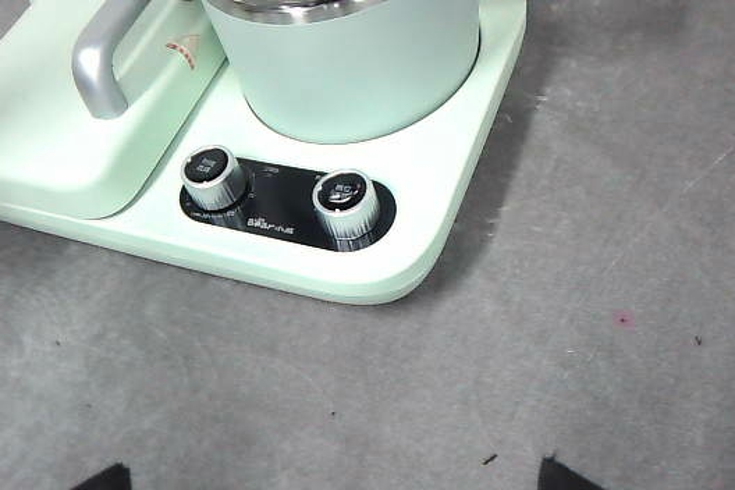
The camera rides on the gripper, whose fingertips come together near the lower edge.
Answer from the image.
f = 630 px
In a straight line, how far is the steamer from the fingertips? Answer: roughly 0.264 meters
